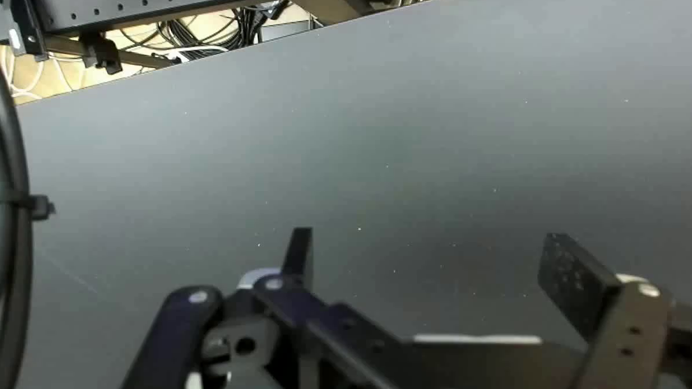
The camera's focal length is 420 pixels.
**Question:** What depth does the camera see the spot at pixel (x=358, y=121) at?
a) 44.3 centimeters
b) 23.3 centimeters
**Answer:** a

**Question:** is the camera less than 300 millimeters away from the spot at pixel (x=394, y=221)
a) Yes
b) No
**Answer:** b

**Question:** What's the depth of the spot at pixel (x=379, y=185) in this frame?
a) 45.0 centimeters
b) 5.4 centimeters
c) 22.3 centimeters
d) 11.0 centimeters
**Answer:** a

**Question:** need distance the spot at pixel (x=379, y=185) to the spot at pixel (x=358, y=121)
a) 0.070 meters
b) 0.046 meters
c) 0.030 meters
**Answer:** a

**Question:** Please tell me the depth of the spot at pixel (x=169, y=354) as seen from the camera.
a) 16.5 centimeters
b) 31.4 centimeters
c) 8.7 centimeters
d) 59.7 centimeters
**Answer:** c

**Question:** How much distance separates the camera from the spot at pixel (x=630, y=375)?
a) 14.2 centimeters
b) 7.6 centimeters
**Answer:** b

